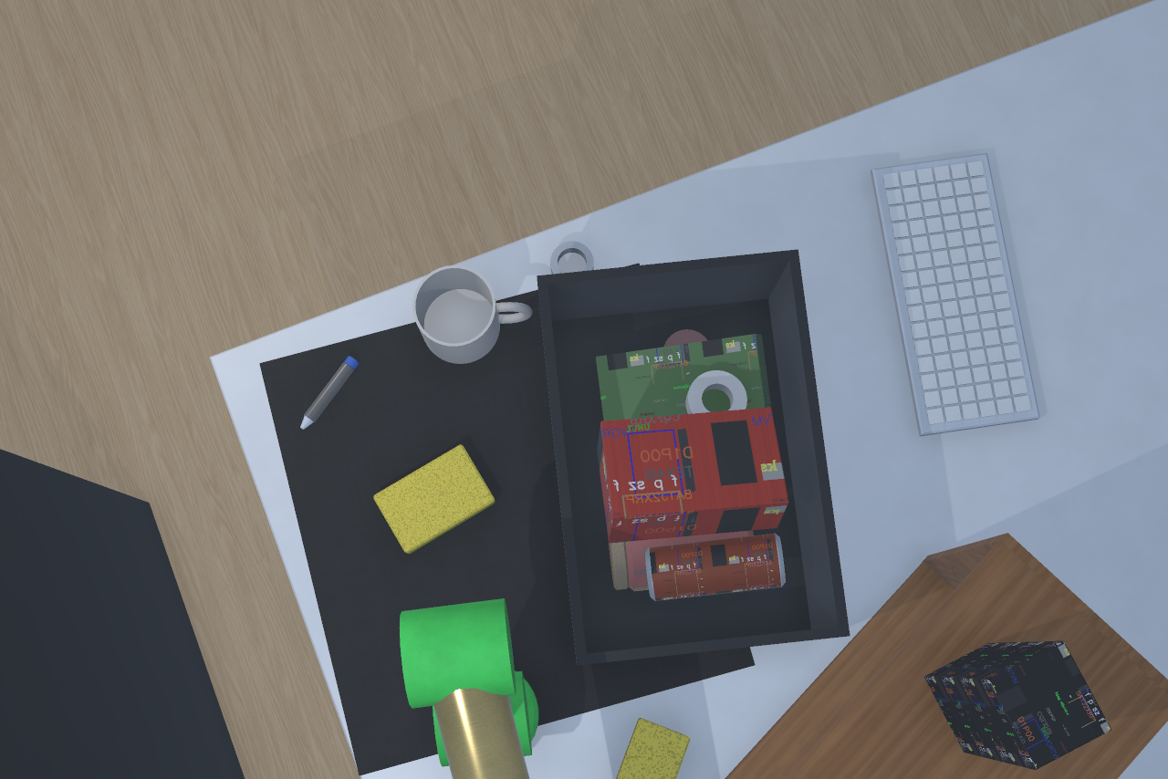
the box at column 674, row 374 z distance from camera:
1.59 m
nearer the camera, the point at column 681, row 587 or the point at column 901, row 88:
the point at column 681, row 587
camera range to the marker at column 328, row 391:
1.64 m
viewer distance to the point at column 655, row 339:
1.66 m
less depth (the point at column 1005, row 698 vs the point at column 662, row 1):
the point at column 1005, row 698
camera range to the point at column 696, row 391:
1.54 m
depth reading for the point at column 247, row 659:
2.30 m
